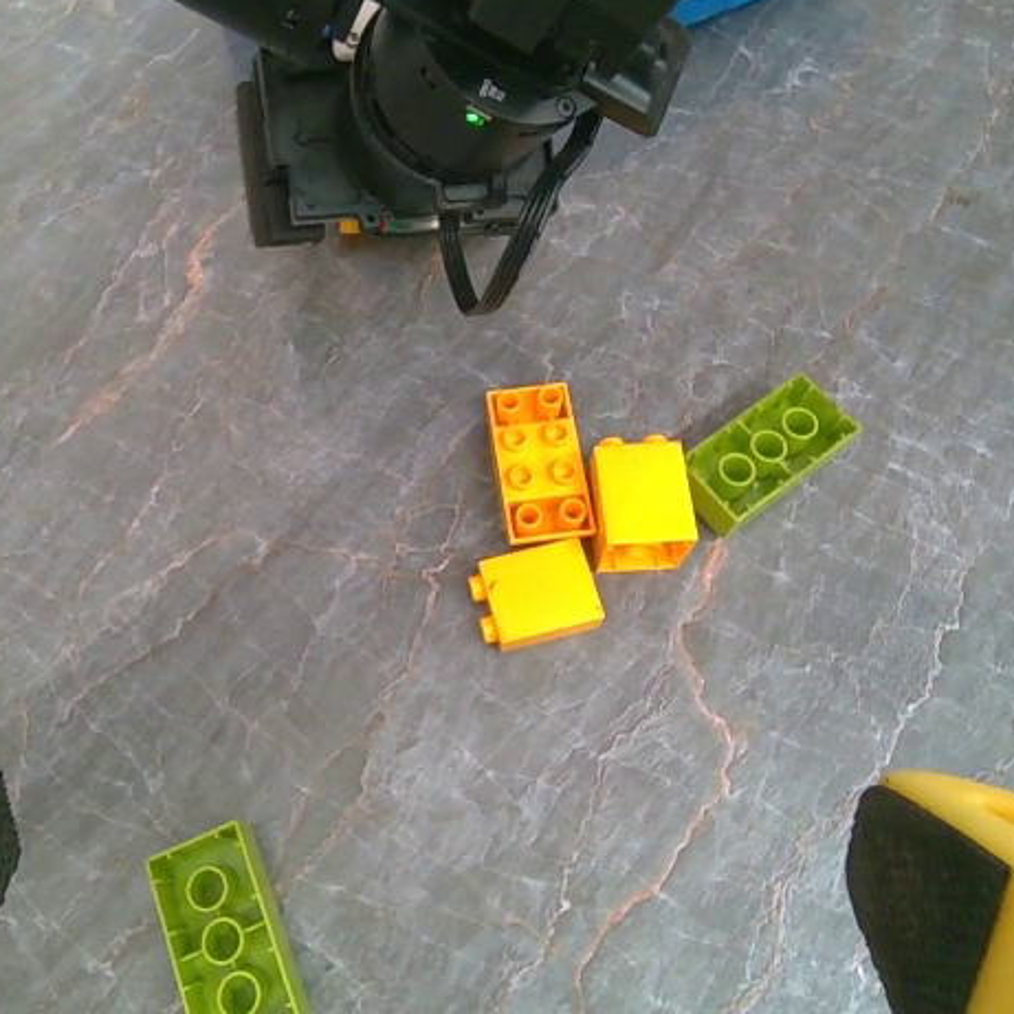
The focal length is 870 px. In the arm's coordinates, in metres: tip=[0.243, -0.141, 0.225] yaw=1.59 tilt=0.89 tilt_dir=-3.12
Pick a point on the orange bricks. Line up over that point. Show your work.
Orange bricks: at (537, 458)
Spot straight below the gripper: (449, 863)
Error right in the image ~ 0.037 m
Error up in the image ~ 0.140 m
Image right, in the arm's axes = (cos(yaw), sin(yaw)) = (cos(1.59), sin(1.59)) = (-0.019, 1.000)
Image up, in the arm's axes = (-sin(yaw), cos(yaw)) = (-1.000, -0.019)
Move = error right * image right + error up * image up = 0.037 * (-0.019, 1.000) + 0.140 * (-1.000, -0.019) = (-0.141, 0.034) m
Target = tip + move = (0.243, -0.141) + (-0.141, 0.034) = (0.102, -0.107) m
Distance to move = sqrt((-0.141)**2 + 0.034**2) = 0.145 m
Lined up to begin with (within 0.02 m)? 0.145 >= 0.02, so no
